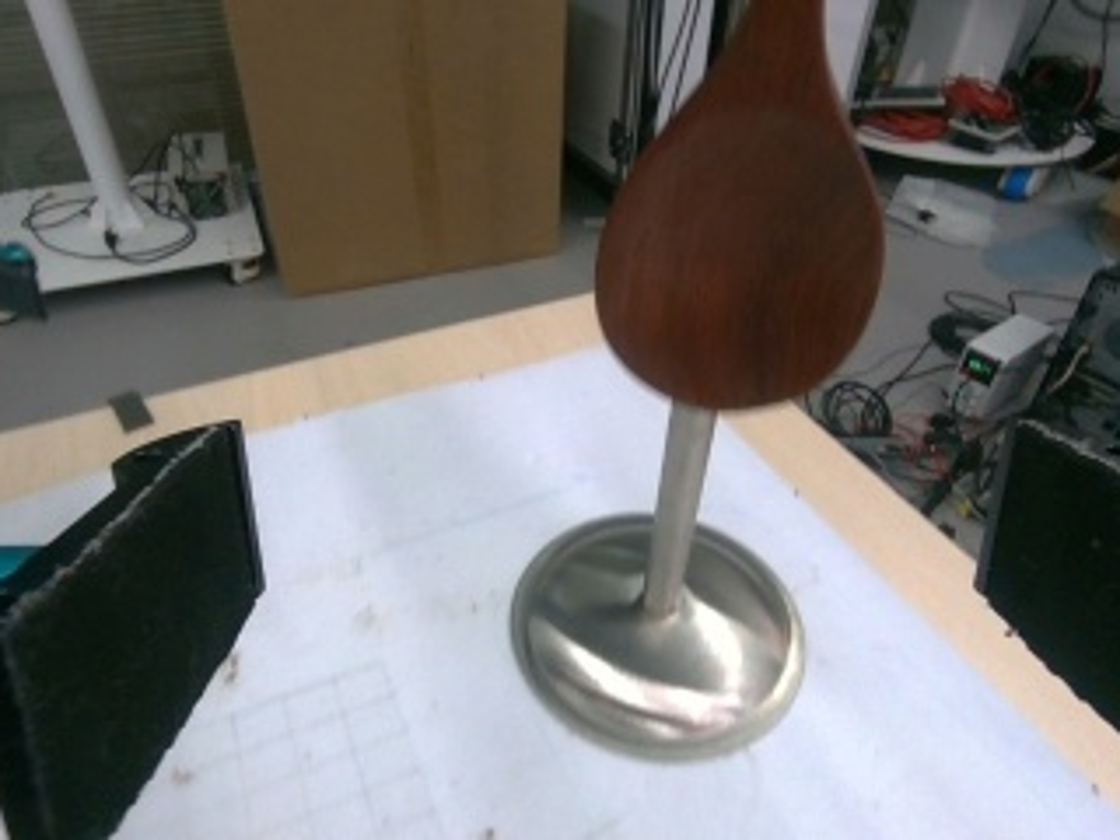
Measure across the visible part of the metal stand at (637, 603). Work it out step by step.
Actual size ≈ 14.1 cm
Edge pixels: (515, 653), (752, 557)
Size in the image = sqrt((752 - 515)^2 + (653 - 557)^2) = 256 px
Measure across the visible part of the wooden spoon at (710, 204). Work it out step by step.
Actual size ≈ 6.4 cm
Edge pixels: (614, 204), (876, 204)
Size in the image = 876 - 614 = 262 px
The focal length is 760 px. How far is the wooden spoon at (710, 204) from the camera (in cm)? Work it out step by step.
Distance from the camera = focal length * actual size / size in the image = 760 * 6.4 / 262 = 18.6 cm
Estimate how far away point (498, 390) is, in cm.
54.9
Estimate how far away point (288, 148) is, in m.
1.680
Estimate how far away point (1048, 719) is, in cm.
35.2
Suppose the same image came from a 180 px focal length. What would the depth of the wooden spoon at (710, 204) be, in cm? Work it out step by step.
Distance from the camera = focal length * actual size / size in the image = 180 * 6.4 / 262 = 4.4 cm
